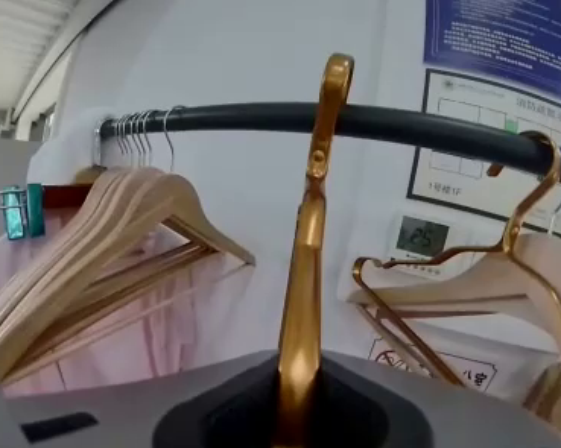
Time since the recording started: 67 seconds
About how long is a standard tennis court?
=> A standard tennis court is about 23.8 metres long.
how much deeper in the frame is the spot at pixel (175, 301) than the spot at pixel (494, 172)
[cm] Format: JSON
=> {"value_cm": 35.5}
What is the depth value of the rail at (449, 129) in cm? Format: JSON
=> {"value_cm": 13.1}
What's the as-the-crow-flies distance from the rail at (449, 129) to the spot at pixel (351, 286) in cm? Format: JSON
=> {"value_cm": 26.7}
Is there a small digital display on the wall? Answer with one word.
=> Yes
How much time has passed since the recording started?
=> 67 seconds have passed since the recording started.
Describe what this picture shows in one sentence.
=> Wooden and gold-coloured clothes hangers hang from a black rail in front of a white wall with signs and a small digital display on it.
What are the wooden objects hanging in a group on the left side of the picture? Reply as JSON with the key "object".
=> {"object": "clothes hangers"}
